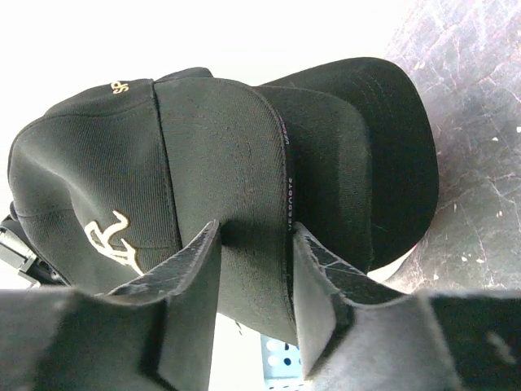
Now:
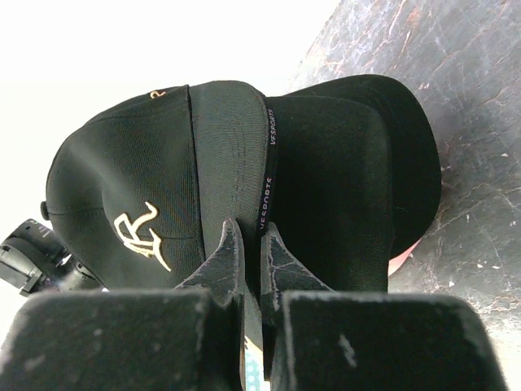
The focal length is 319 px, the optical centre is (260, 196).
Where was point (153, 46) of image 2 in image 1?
[157, 30]
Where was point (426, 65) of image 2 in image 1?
[423, 43]
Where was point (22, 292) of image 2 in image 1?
[19, 273]
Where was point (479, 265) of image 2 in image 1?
[464, 259]
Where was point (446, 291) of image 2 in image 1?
[430, 284]
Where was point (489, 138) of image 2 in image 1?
[481, 121]
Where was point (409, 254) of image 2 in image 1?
hidden
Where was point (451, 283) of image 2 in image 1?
[435, 277]
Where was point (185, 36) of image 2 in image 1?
[187, 18]
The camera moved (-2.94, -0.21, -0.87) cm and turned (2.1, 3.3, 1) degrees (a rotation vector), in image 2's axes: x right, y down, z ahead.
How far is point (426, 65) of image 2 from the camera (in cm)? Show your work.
In image 1: (423, 43)
Lens distortion: small
Without the rotation = (423, 43) rotated by (-2.1, -3.3, -1) degrees = (396, 58)
Parallax in x = 396 - 426 = -30 px
Pixels from centre = 396 - 260 = 136 px
Depth = (focal length × move right - pixels from centre × move ahead) / parallax = (319 × (-2.94) - 136 × (-0.87)) / (-30) = (-937.86 - (-118.32)) / (-30) = -819.54 / (-30) = 27.3 cm
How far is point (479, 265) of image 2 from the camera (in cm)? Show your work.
In image 1: (464, 259)
Lens distortion: small
Without the rotation = (464, 259) rotated by (-2.1, -3.3, -1) degrees = (442, 266)
Parallax in x = 442 - 479 = -37 px
Pixels from centre = 442 - 260 = 182 px
Depth = (focal length × move right - pixels from centre × move ahead) / parallax = (319 × (-2.94) - 182 × (-0.87)) / (-37) = (-937.86 - (-158.34)) / (-37) = -779.52 / (-37) = 21.1 cm
